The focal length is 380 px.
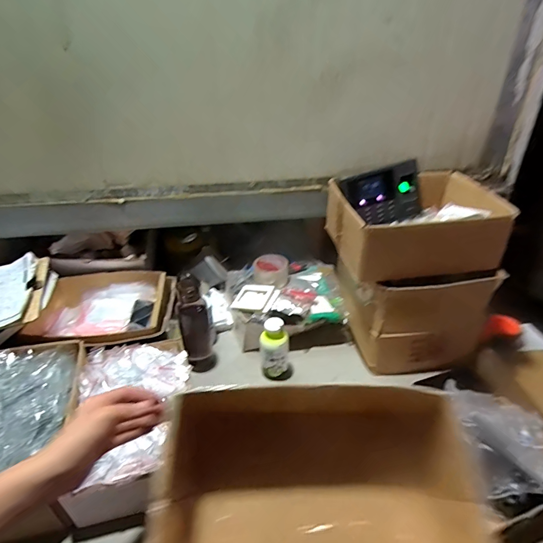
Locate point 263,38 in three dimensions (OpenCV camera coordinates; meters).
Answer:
(-0.019, -0.510, 0.824)

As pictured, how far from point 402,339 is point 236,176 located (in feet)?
1.978

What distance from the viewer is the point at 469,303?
2.477 ft

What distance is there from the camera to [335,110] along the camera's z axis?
2.706 ft

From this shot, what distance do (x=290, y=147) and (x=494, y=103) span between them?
0.474 m

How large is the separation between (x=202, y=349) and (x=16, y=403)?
0.347 meters

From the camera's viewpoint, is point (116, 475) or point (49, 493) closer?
point (49, 493)

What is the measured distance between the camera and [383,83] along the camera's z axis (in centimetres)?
80.9

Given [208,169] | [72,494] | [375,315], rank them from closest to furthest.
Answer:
1. [72,494]
2. [375,315]
3. [208,169]

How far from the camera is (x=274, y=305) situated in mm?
866

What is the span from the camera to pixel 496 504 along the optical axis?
0.574 metres

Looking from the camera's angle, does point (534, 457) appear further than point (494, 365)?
No

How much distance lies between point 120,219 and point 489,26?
0.884 metres

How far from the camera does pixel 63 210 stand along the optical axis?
0.795 metres

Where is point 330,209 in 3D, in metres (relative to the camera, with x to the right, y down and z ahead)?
(0.132, -0.141, 0.852)

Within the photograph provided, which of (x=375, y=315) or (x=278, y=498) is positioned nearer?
(x=278, y=498)

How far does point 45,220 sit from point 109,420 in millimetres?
547

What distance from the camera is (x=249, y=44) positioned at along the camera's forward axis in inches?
32.46

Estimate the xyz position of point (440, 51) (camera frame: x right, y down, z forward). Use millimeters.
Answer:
(356, -465, 797)

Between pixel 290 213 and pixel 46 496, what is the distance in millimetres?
718

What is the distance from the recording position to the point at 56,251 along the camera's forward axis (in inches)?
33.68

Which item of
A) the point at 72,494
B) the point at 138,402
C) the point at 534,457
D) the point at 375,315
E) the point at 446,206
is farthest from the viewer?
the point at 446,206

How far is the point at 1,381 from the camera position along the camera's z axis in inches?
26.31
